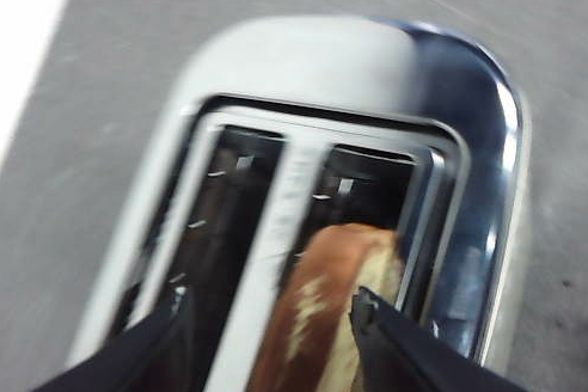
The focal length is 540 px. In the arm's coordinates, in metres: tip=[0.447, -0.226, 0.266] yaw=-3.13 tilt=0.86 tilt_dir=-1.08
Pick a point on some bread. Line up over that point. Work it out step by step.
Bread: at (304, 375)
Spot straight below the gripper: (348, 331)
Error right in the picture ≈ -0.017 m
Error up in the picture ≈ -0.014 m
Picture right, in the arm's axes = (cos(yaw), sin(yaw)) = (cos(-3.13), sin(-3.13)) = (-1.000, -0.012)
Picture up, in the arm's axes = (-sin(yaw), cos(yaw)) = (0.012, -1.000)
Move = error right · picture right + error up · picture up = -0.017 · (-1.000, -0.012) + (-0.014) · (0.012, -1.000) = (0.017, 0.014) m
Target = tip + move = (0.447, -0.226) + (0.017, 0.014) = (0.464, -0.212) m
Length of the move = √(0.017² + 0.014²) = 0.022 m
Lined up to begin with (within 0.02 m)? 0.022 ≥ 0.02, so no
